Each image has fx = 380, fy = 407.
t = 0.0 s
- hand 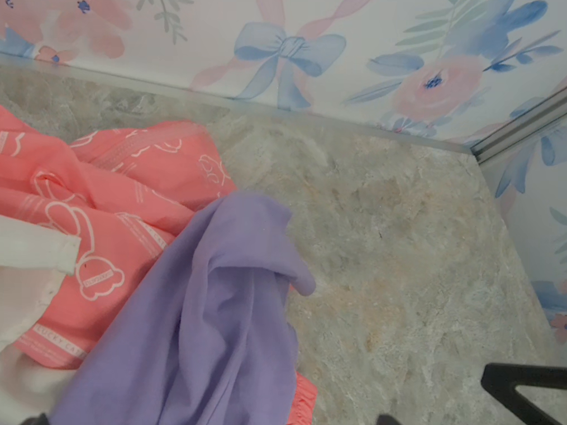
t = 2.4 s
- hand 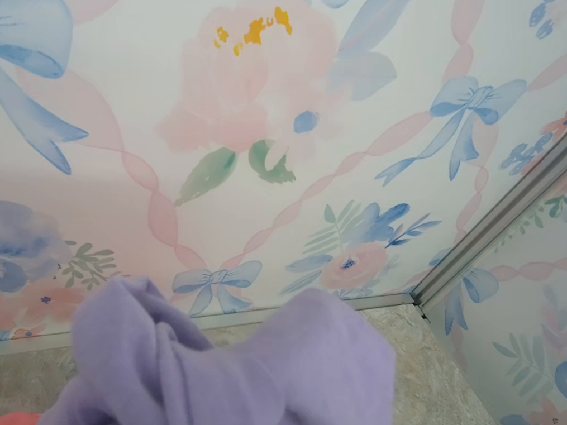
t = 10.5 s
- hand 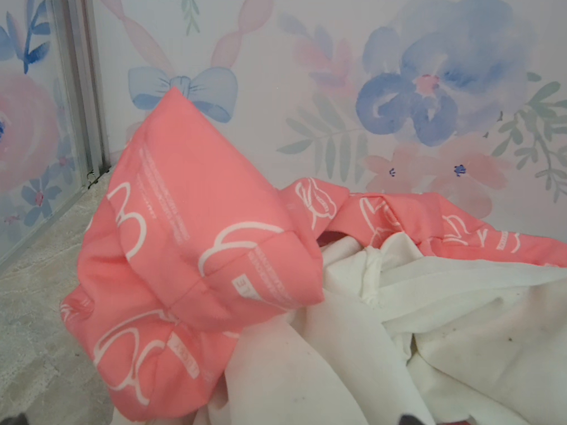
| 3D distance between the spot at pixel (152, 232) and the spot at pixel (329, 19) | 33.9 cm. |
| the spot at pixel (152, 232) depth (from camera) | 13.4 cm. |
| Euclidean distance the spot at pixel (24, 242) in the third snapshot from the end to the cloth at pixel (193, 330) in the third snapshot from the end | 10.8 cm. |
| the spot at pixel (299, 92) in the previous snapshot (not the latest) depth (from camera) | 40.6 cm. |
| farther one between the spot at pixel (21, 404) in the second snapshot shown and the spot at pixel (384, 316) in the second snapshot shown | The spot at pixel (384, 316) in the second snapshot shown. |
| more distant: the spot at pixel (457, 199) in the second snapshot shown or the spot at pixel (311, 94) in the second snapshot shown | The spot at pixel (457, 199) in the second snapshot shown. |
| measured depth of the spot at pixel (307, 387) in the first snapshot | 34.9 cm. |
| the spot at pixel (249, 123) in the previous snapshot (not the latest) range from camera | 40.1 cm. |
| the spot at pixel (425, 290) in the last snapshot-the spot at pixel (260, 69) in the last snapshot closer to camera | The spot at pixel (425, 290) in the last snapshot. |
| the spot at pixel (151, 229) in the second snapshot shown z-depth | 43.5 cm. |
